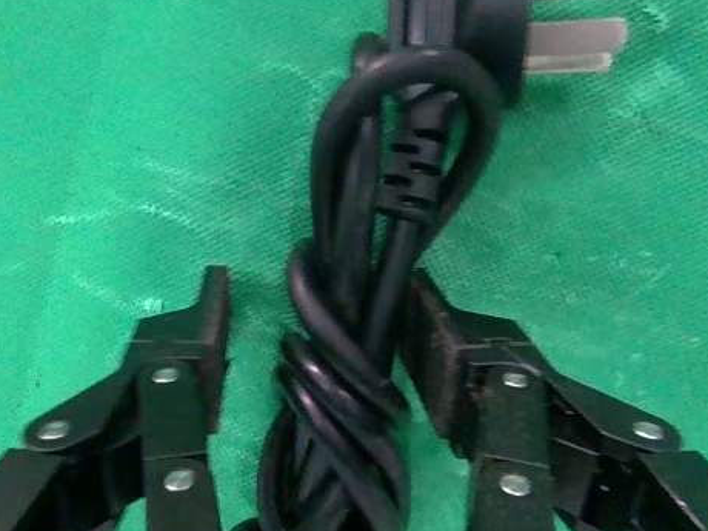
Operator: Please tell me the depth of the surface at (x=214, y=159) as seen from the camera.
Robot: About 6 in from the camera.
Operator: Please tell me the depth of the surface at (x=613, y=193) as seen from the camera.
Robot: About 6 in from the camera.
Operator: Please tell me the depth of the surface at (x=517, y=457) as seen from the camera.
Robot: About 4 in from the camera.
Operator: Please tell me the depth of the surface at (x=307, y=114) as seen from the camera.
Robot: About 6 in from the camera.
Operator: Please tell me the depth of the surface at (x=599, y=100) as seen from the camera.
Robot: About 6 in from the camera.
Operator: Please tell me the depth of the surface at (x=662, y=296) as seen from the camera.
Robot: About 6 in from the camera.
